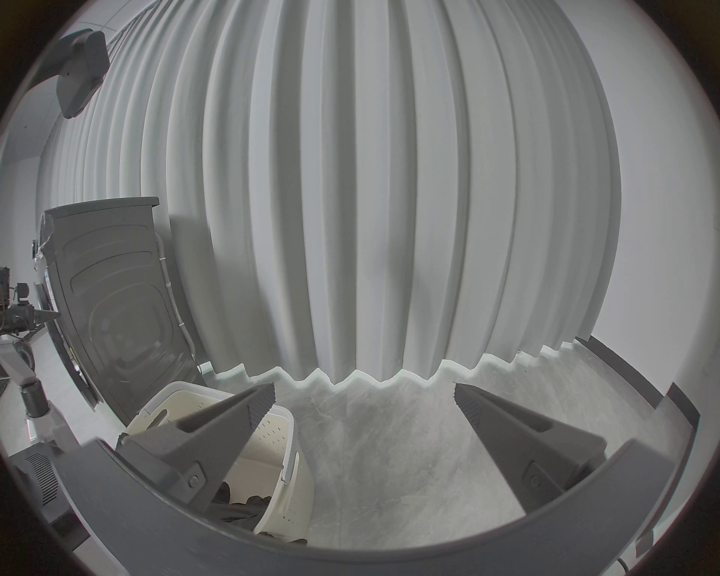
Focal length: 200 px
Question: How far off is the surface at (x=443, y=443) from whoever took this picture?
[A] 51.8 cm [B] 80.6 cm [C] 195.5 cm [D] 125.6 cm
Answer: A

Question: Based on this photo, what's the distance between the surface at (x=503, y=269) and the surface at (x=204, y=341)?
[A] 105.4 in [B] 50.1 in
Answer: B

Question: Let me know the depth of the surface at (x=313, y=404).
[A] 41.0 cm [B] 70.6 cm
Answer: B

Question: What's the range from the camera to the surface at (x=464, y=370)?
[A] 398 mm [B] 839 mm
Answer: B

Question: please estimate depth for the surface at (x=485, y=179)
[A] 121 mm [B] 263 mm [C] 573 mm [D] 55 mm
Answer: C

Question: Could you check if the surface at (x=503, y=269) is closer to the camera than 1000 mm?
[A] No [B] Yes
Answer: B

